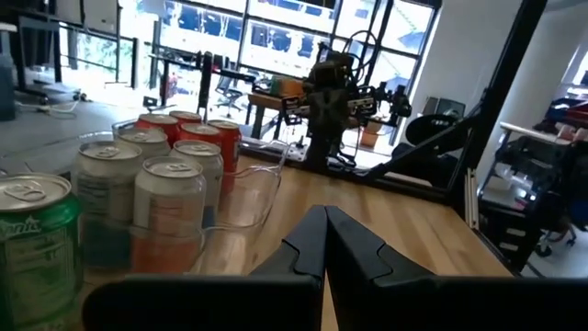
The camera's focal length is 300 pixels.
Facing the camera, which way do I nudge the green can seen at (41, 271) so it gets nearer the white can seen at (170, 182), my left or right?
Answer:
left
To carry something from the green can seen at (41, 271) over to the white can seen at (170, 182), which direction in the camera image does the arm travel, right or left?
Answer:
right
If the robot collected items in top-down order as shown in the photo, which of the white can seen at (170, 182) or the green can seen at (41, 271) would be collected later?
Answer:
the green can
